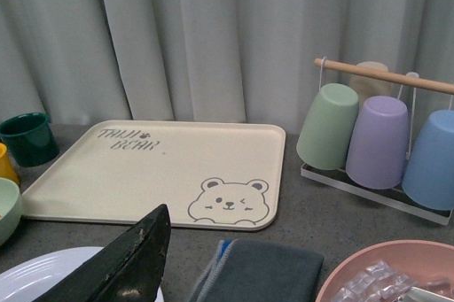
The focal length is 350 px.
- How far forward until the jaws are level with the pink bowl at (425, 260)? [centimetres]
- ~14.7 centimetres
- What lateral correction lines the TCP up with the cup rack at (394, 197)? [centimetres]
- 15.3 centimetres to the right
- How far should you strafe to line up with the pink bowl at (425, 260)? [centimetres]
- 12.7 centimetres to the right
- How far above or below the gripper's pointing line is the plate at (28, 280) in the wrist camera image? [centimetres]
- 27.1 centimetres down
- Along the approach axis only, how far from the fingertips to the plate at (28, 280)? [centimetres]
- ~18.3 centimetres
- From the camera's perspective on the wrist, up or down to point at the pink bowl at (425, 260)?
- down
- How big is the sideways gap from the hand to the plate at (28, 280), and which way? [centimetres]
- 29.1 centimetres to the left
